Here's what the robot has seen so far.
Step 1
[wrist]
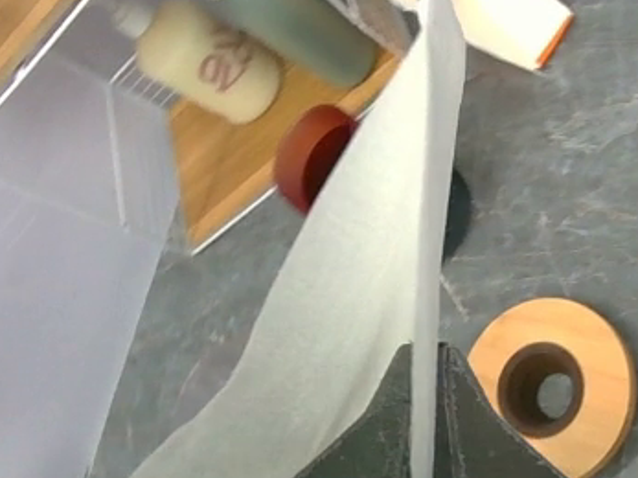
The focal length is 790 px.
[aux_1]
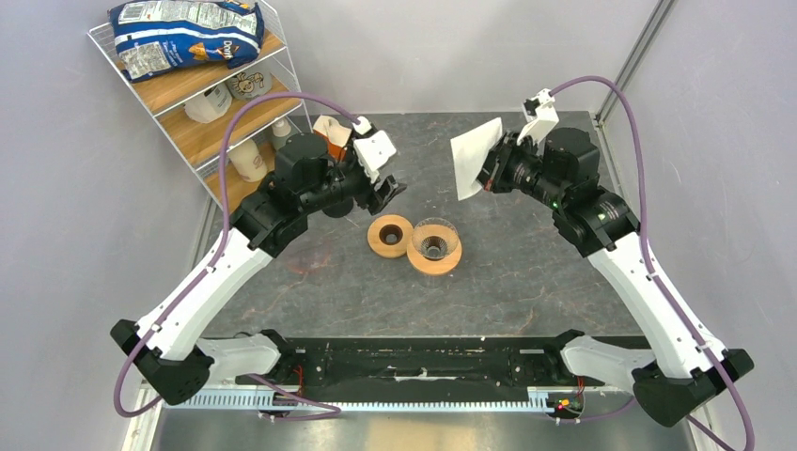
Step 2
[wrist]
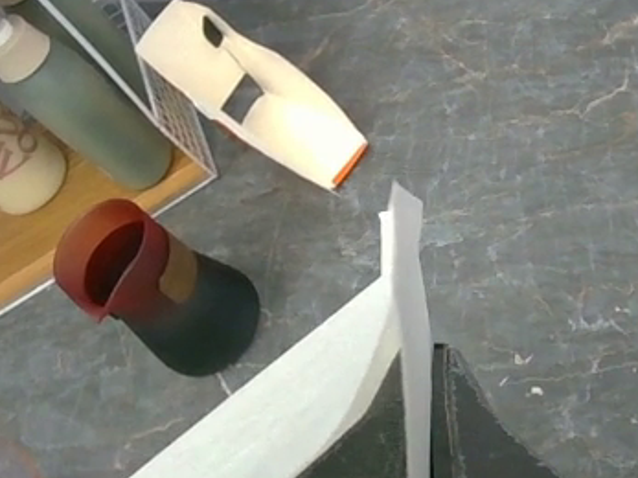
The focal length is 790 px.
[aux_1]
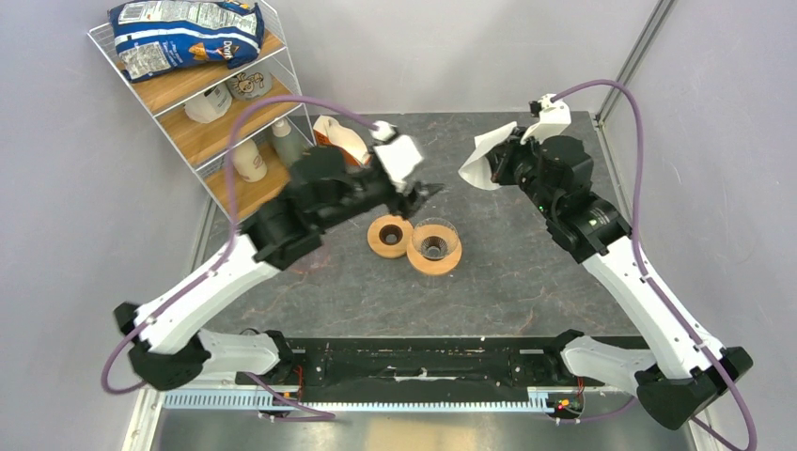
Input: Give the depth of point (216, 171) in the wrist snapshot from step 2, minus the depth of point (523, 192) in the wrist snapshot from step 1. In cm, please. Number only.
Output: 14.4
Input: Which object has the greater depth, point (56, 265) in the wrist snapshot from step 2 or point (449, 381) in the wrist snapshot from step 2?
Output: point (56, 265) in the wrist snapshot from step 2
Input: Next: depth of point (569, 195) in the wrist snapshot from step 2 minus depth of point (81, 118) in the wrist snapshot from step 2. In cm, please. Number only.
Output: -10.9
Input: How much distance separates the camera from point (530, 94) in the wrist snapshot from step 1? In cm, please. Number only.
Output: 59.0
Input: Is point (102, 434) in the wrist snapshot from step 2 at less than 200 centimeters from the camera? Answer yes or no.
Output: yes
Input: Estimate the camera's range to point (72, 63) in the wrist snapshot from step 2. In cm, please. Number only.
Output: 64.3
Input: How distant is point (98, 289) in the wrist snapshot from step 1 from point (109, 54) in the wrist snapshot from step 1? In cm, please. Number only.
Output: 24.6
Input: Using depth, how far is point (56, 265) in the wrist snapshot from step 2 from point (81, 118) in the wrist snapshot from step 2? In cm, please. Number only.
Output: 15.8
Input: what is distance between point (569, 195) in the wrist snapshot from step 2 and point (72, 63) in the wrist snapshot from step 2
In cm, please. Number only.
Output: 38.8
